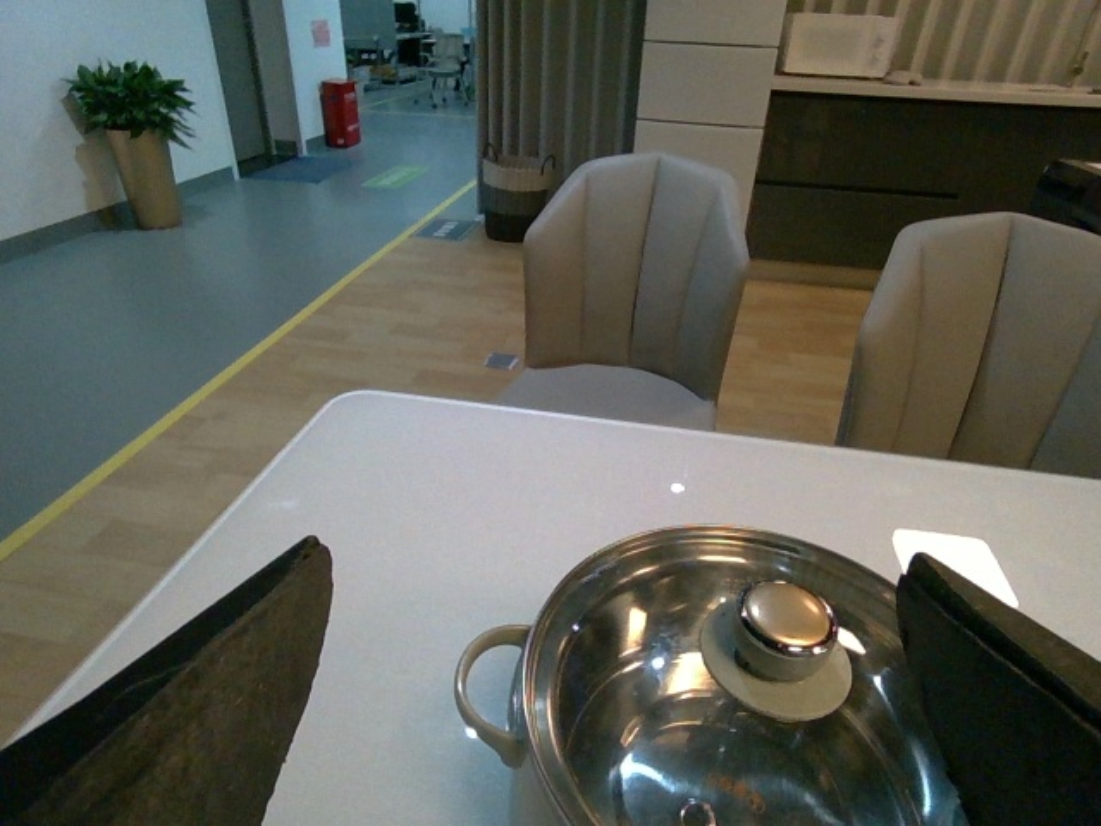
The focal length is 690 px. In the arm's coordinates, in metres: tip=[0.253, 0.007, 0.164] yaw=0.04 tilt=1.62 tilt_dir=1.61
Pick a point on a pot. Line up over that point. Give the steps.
Pot: at (589, 689)
Spot straight below the gripper: below the image
Gap right in the image ≈ 0.023 m
Gap up in the image ≈ 0.192 m
Image right, in the arm's axes = (cos(yaw), sin(yaw)) = (cos(0.04), sin(0.04)) = (0.999, 0.040)
Image up, in the arm's axes = (-sin(yaw), cos(yaw)) = (-0.040, 0.999)
Move = gap right · image right + gap up · image up = 0.023 · (0.999, 0.040) + 0.192 · (-0.040, 0.999) = (0.015, 0.193) m
New position = tip + move = (0.253, 0.007) + (0.015, 0.193) = (0.268, 0.200) m
Length of the move = √(0.015² + 0.193²) = 0.194 m
Lined up to begin with (within 0.02 m)? 0.194 ≥ 0.02, so no
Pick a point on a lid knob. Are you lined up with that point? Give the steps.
Lid knob: at (783, 622)
Spot straight below the gripper: below the image
Gap right in the image ≈ 0.101 m
Gap up in the image ≈ 0.148 m
Image right, in the arm's axes = (cos(yaw), sin(yaw)) = (cos(0.04), sin(0.04)) = (0.999, 0.040)
Image up, in the arm's axes = (-sin(yaw), cos(yaw)) = (-0.040, 0.999)
Move = gap right · image right + gap up · image up = 0.101 · (0.999, 0.040) + 0.148 · (-0.040, 0.999) = (0.095, 0.152) m
New position = tip + move = (0.253, 0.007) + (0.095, 0.152) = (0.348, 0.159) m
Length of the move = √(0.095² + 0.152²) = 0.179 m
Lined up (within 0.02 m)? 0.179 ≥ 0.02, so no
